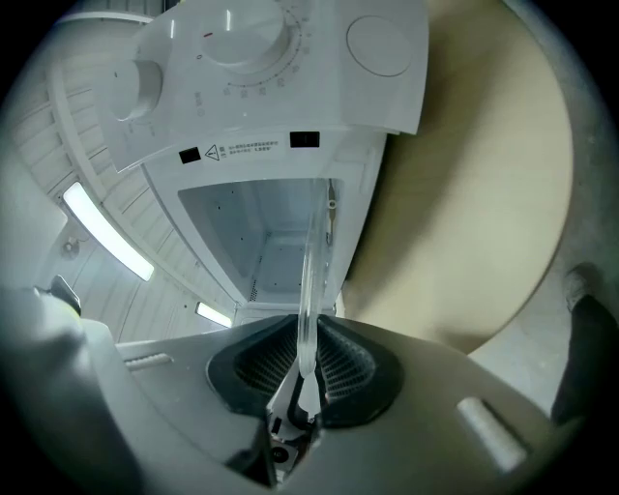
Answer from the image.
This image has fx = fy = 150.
Can you tell how far the surface at <279, 245> is from the camera? No need to be exact.
=> 49 cm.
Roughly how far is the surface at <214, 323> from the surface at <183, 261> in the actual scene? No need to be exact.
=> 177 cm.
Checking: how far is the surface at <296, 257> from my camera right now? No need to be exact.
=> 46 cm.
The surface at <269, 301> vs the surface at <214, 323>, which is nearer the lens?
=> The surface at <269, 301>.
